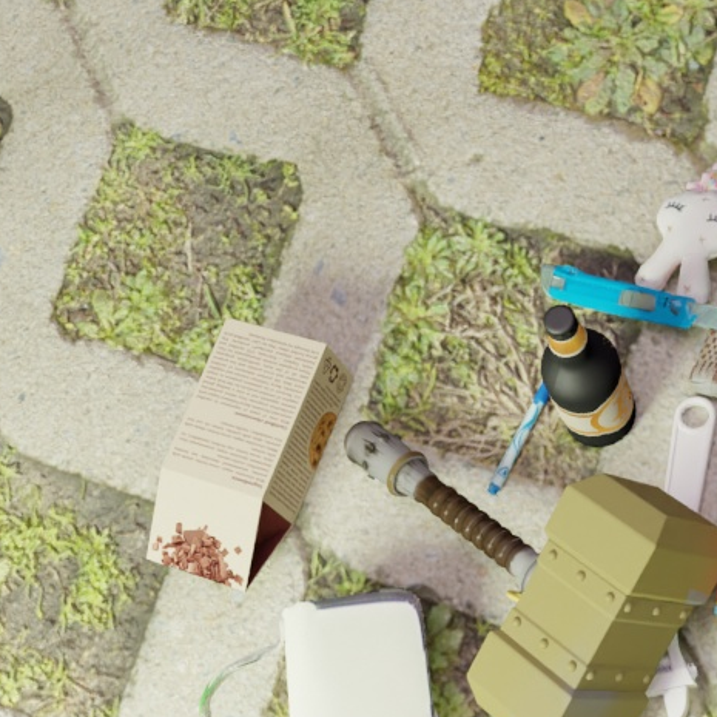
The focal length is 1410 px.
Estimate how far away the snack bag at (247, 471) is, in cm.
116.1
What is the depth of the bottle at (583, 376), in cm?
105.2
